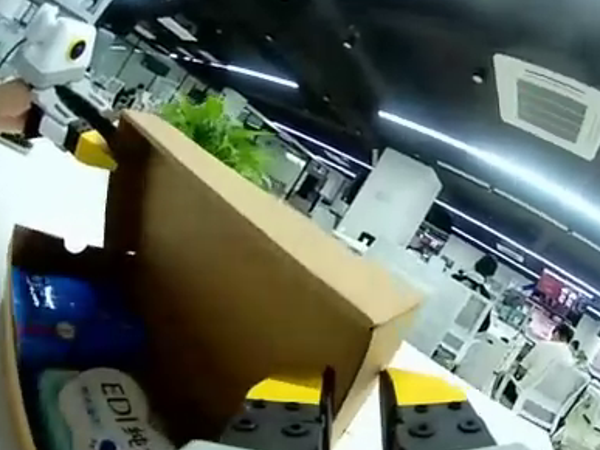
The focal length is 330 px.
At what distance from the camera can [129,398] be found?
0.19m

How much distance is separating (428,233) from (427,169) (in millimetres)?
1009

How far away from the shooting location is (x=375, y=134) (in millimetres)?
4731

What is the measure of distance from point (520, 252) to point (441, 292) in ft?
14.39

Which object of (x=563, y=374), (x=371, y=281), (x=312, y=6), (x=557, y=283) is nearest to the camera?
(x=371, y=281)

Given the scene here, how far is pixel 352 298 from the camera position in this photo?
0.319 feet

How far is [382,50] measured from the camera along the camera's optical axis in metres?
2.85

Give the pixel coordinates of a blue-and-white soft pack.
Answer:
(93, 418)

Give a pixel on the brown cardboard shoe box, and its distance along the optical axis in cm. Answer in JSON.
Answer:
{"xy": [211, 294], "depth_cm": 20.0}

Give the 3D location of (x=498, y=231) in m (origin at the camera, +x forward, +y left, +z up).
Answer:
(4.555, -3.189, -0.124)

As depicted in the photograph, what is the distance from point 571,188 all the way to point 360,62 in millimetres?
2800

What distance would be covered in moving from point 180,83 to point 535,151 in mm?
5592

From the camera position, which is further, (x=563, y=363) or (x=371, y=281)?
(x=563, y=363)

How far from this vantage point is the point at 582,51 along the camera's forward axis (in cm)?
125.3

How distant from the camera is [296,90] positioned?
493.0cm

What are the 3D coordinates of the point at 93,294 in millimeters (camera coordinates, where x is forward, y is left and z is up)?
(259, 198, -65)

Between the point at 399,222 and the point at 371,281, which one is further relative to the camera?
the point at 399,222

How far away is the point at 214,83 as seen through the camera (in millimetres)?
5444

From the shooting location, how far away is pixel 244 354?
0.18m
